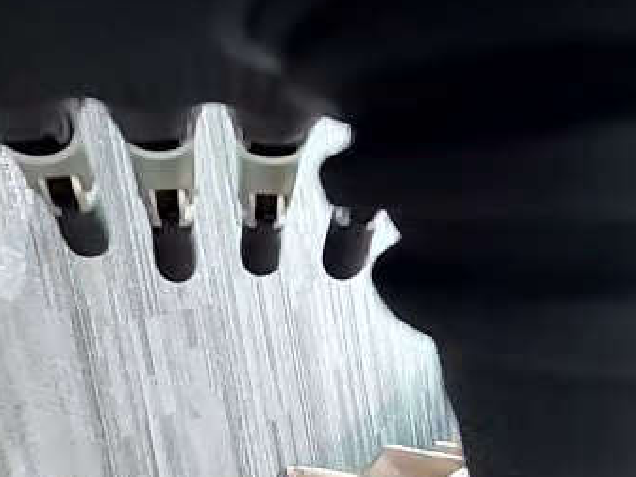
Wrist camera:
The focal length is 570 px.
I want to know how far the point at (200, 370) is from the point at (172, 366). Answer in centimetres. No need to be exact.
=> Roughly 8 centimetres.
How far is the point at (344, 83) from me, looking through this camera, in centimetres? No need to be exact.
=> It's roughly 7 centimetres from the lens.
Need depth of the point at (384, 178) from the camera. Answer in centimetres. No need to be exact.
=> Roughly 7 centimetres from the viewpoint.
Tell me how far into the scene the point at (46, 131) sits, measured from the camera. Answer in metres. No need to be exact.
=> Maybe 0.10 metres.
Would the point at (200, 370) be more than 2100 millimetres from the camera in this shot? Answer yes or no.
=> No.
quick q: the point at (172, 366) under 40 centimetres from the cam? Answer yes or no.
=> No.
